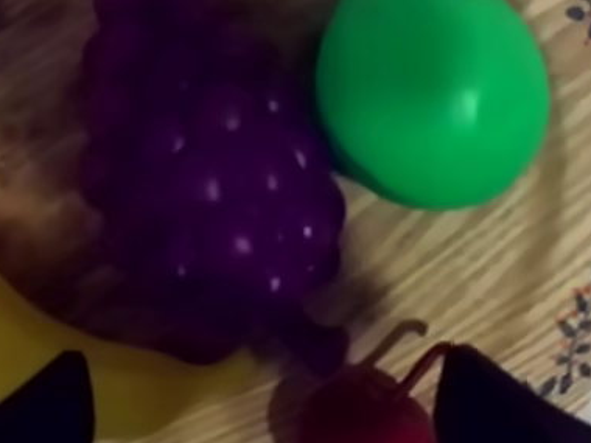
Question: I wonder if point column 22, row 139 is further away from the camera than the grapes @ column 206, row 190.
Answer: Yes.

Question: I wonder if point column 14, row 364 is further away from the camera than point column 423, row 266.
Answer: No.

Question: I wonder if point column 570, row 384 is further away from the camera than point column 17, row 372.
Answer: Yes.

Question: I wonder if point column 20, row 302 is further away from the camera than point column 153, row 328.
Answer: No.

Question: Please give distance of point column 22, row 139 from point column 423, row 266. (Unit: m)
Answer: 0.149

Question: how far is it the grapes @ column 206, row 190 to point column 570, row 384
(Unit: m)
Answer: 0.172

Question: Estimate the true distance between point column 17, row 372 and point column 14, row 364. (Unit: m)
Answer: 0.003

